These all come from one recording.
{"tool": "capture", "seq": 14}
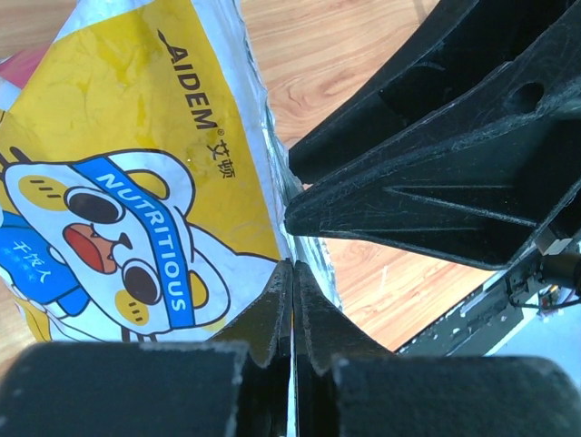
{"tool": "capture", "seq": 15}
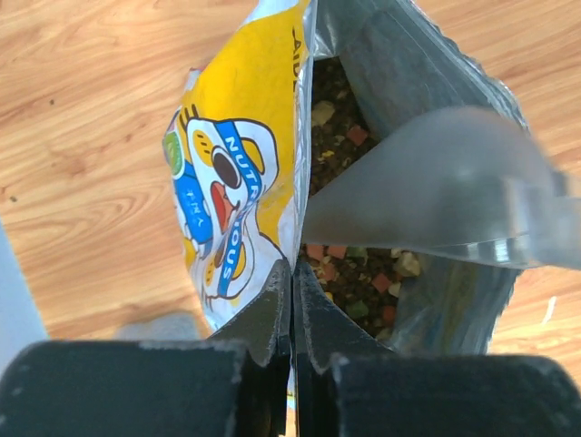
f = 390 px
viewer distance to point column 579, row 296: 0.419 metres
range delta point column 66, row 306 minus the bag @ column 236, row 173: 0.291 metres
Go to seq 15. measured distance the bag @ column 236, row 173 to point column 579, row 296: 0.435 metres
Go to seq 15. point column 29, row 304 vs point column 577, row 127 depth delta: 0.062 metres
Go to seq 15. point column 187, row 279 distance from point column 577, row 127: 0.448 metres
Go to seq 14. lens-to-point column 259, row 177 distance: 0.142 metres
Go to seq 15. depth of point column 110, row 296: 0.452 metres
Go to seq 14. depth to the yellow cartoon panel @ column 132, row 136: 0.147 metres
